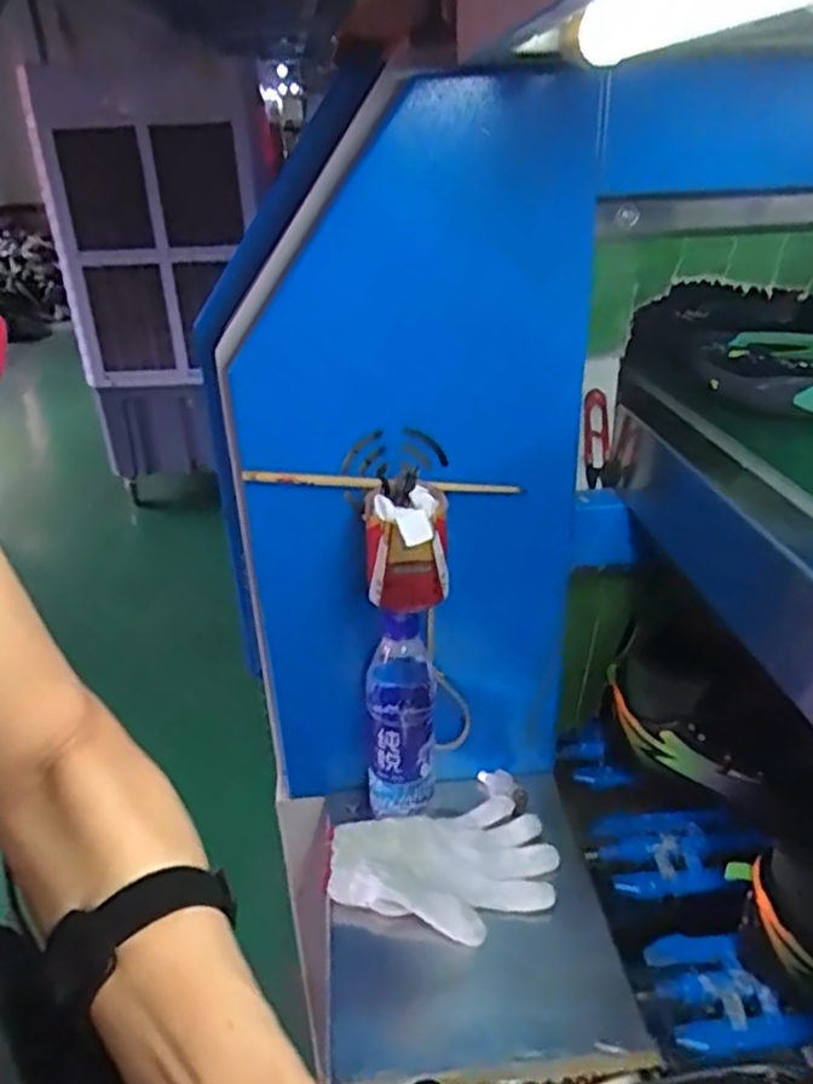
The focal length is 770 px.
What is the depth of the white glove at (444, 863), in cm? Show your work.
Edges: (329, 898), (560, 857)
True span ≈ 20.7 cm
Apparent span = √((560 − 329)² + (898 − 857)²) = 235 px
Depth = focal length × true span / apparent span = 770 × 20.7 / 235 = 67.8 cm
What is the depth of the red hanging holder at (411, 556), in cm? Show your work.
Edges: (416, 481), (421, 612)
True span ≈ 10.5 cm
Apparent span = √((421 − 416)² + (612 − 481)²) = 131 px
Depth = focal length × true span / apparent span = 770 × 10.5 / 131 = 61.7 cm
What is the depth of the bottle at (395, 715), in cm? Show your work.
Edges: (399, 614), (399, 816)
True span ≈ 18.5 cm
Apparent span = 816 − 614 = 202 px
Depth = focal length × true span / apparent span = 770 × 18.5 / 202 = 70.5 cm
